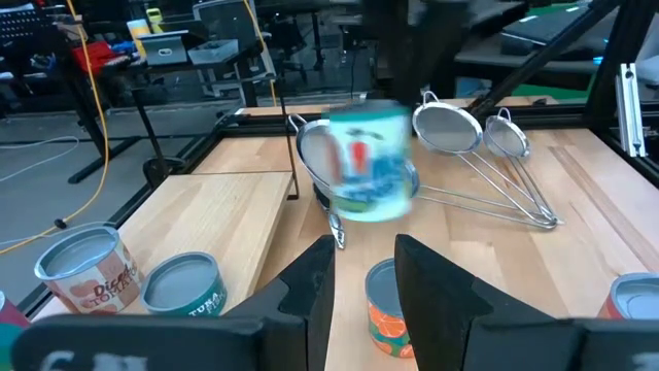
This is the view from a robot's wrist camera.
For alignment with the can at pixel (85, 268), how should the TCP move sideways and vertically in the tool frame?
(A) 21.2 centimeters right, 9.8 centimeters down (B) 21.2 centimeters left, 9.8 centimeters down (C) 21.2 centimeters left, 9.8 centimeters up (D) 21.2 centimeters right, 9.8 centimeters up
B
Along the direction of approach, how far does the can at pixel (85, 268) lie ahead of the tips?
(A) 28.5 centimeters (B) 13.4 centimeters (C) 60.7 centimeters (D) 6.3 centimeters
B
